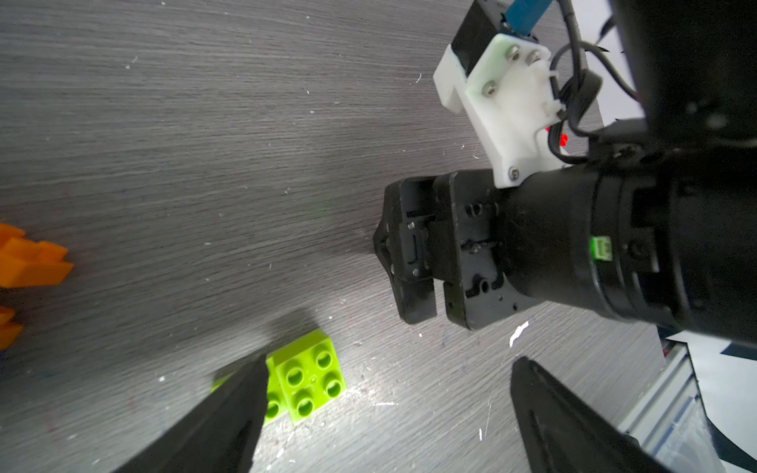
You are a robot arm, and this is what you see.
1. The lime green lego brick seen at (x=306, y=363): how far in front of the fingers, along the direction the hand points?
The lime green lego brick seen at (x=306, y=363) is 1.4 in ahead.
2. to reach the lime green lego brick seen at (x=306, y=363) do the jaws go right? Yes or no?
no
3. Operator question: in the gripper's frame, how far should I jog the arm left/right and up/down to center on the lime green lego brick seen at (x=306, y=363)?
The alignment correction needed for the lime green lego brick seen at (x=306, y=363) in the gripper's own frame is 1.7 in to the left and 1.5 in down.
